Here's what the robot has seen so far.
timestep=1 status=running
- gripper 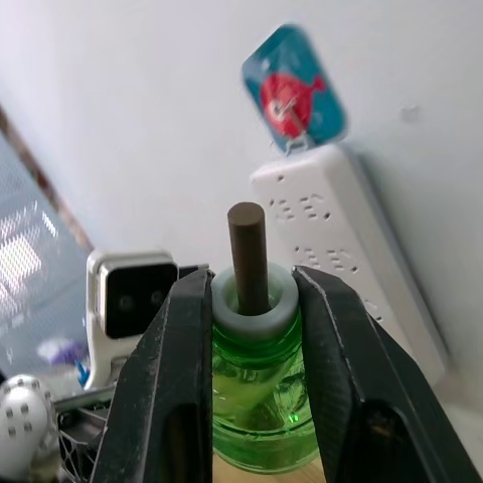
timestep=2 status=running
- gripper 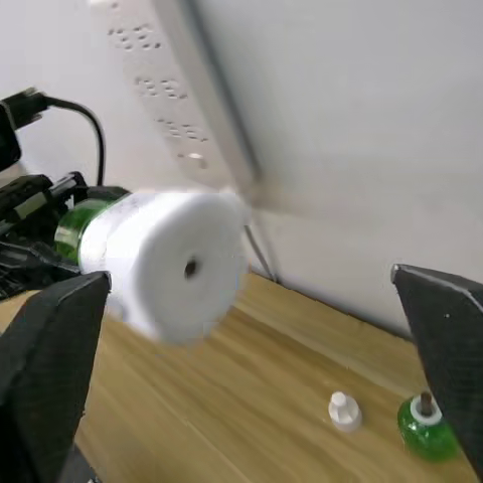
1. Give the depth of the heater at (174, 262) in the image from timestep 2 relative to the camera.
Maybe 5.6 in.
